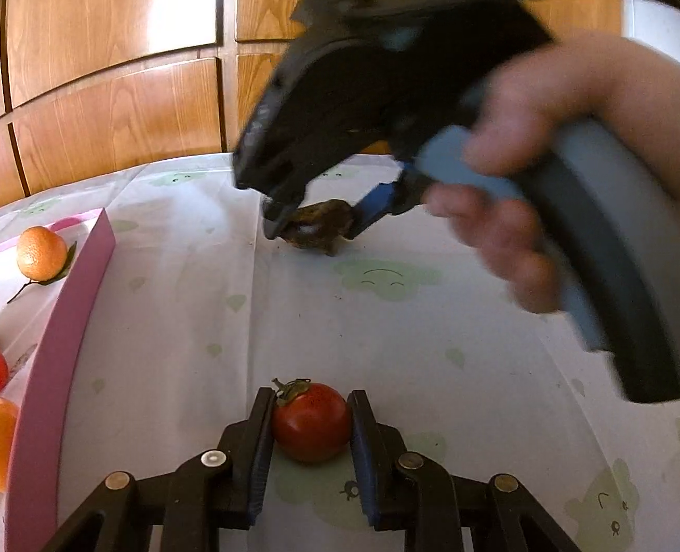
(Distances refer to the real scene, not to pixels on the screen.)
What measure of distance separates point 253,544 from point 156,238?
0.208 meters

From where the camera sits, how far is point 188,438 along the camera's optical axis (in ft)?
0.319

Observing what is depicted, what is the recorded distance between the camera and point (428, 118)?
86 millimetres

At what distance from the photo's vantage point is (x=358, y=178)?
0.337 meters

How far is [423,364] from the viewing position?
0.144 meters

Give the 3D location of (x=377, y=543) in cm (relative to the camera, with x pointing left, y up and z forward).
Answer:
(-1.5, -8.5, 7.6)

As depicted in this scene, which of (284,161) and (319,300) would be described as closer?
(284,161)

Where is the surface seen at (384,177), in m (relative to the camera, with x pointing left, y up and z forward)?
(-0.051, 0.113, 0.352)

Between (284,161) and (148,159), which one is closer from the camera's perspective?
(284,161)

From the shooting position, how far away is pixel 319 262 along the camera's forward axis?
0.202 meters

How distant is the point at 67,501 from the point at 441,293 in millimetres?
220

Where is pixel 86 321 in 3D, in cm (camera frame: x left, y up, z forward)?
(13.6, -2.0, 13.1)

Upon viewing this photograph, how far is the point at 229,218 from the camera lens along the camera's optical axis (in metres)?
0.236

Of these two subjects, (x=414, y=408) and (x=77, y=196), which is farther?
(x=77, y=196)

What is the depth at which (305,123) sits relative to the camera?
0.331 feet

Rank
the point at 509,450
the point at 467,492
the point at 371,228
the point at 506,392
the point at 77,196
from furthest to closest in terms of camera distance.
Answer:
the point at 77,196 → the point at 371,228 → the point at 506,392 → the point at 509,450 → the point at 467,492

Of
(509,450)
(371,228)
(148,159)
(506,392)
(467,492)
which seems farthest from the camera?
(148,159)

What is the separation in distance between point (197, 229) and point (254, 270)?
73mm

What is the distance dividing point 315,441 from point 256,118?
0.371 ft

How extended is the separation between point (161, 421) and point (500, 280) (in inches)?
8.87

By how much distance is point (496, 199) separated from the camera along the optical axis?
0.269 feet

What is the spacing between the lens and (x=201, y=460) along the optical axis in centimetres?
6.4

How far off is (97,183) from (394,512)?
445 millimetres
